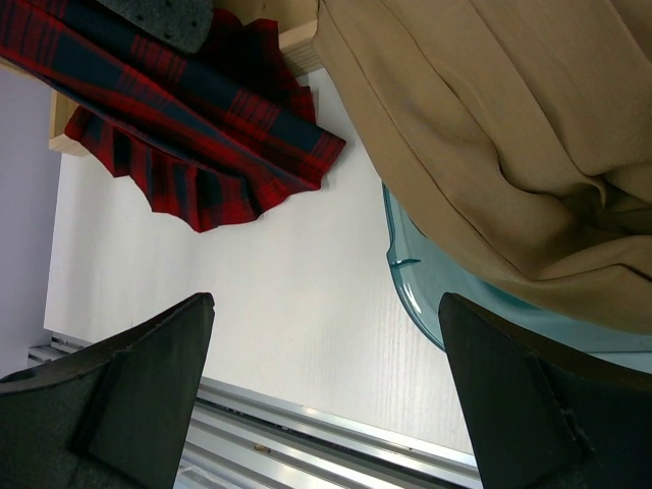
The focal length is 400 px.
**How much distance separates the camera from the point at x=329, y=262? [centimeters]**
~40 centimeters.

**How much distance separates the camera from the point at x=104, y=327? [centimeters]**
~61 centimeters.

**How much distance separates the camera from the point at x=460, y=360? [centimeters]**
~13 centimeters.

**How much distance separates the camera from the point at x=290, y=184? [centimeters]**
~40 centimeters.

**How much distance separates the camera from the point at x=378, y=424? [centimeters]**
~36 centimeters.

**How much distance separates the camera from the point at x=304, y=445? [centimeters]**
~39 centimeters.

